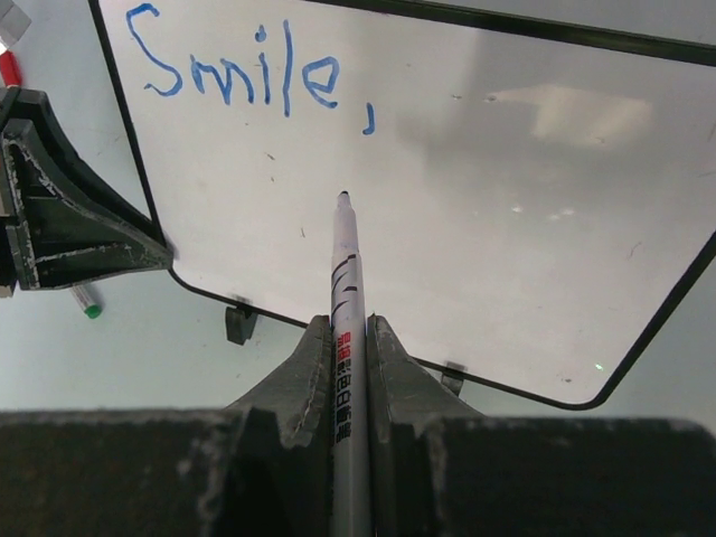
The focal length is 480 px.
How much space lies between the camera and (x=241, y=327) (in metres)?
0.333

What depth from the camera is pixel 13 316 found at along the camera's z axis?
398 millimetres

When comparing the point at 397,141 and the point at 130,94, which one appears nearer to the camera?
the point at 397,141

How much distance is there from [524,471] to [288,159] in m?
0.228

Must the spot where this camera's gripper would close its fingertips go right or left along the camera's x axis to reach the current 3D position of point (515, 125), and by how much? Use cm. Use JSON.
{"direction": "right", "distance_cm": 6.7}

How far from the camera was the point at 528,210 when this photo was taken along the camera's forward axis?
22.2 cm

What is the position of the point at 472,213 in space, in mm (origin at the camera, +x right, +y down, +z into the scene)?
(55, -27, 232)

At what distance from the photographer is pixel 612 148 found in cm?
19.2

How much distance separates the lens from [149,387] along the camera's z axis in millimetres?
368

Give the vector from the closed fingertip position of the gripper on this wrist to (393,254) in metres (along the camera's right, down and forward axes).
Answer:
(0.021, -0.025, 0.115)

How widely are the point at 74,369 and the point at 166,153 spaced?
0.221 meters

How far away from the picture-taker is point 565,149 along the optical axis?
7.82 inches

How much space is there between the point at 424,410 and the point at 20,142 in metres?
0.245

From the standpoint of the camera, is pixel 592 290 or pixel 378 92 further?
pixel 592 290

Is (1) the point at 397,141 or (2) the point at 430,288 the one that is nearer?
(1) the point at 397,141

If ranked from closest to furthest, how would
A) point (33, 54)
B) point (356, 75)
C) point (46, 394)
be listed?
point (356, 75), point (46, 394), point (33, 54)

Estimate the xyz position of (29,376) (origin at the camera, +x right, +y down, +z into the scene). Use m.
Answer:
(-0.269, 0.088, 0.388)

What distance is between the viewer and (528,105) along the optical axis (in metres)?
0.192

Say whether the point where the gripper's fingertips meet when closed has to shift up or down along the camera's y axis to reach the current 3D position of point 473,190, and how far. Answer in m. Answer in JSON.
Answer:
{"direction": "up", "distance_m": 0.054}

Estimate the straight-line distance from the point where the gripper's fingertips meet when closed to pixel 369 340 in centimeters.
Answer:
3.4

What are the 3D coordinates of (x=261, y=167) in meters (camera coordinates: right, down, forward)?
(-0.051, -0.053, 0.252)

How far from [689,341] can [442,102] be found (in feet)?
0.784

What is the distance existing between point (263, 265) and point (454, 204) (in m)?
0.132

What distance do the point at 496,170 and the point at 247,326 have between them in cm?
20.7

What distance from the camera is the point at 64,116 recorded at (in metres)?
0.419

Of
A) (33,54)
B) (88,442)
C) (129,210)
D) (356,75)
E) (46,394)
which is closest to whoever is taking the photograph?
(88,442)

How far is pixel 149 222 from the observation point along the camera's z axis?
12.46 inches
